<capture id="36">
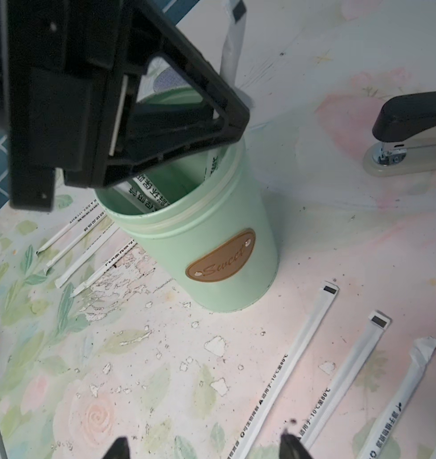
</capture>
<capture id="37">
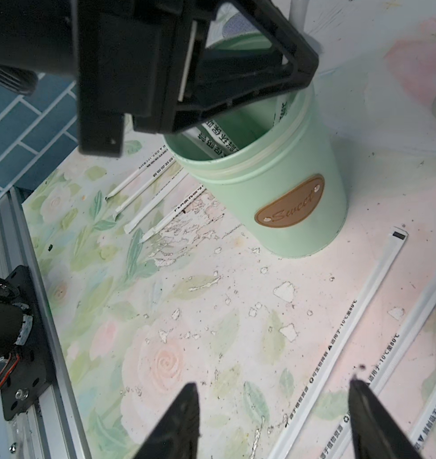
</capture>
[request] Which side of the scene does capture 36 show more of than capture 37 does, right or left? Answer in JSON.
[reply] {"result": "right"}
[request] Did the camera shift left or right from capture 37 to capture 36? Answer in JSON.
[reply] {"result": "right"}
